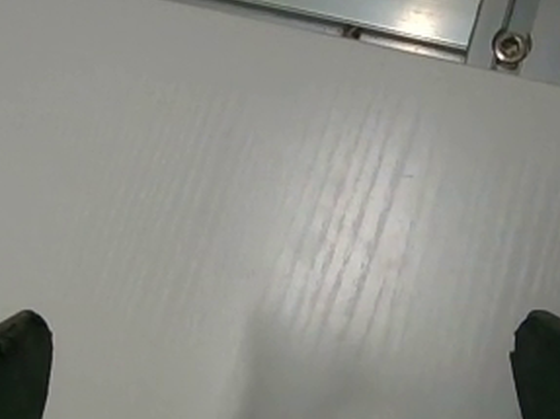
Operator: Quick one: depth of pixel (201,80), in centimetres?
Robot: 27.1
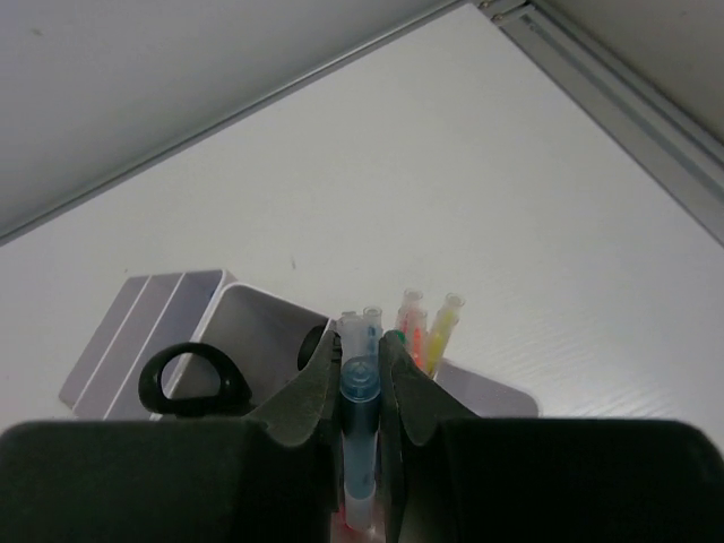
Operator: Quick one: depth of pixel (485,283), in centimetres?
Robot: 31.6
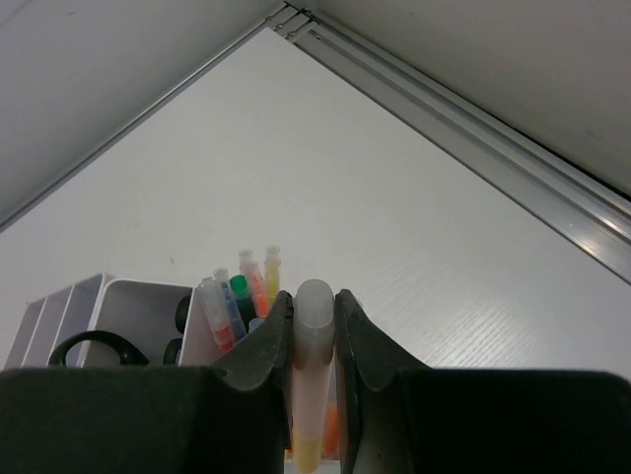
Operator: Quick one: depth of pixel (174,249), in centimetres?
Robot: 39.8
